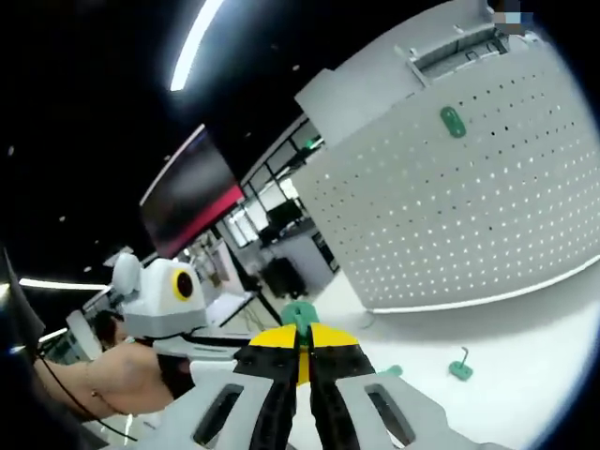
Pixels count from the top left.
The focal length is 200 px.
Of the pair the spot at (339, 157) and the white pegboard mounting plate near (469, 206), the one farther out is the spot at (339, 157).
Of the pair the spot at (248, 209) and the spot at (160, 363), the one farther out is the spot at (248, 209).
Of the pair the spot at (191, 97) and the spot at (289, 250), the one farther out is the spot at (289, 250).
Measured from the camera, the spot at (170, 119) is 173 cm away.
